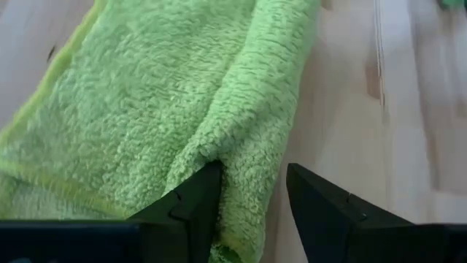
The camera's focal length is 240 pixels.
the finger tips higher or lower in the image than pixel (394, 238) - higher
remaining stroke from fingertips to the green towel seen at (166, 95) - 19 millimetres
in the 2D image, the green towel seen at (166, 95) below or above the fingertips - above
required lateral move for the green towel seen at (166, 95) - left
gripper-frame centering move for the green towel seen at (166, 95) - 44 millimetres left, 34 millimetres up
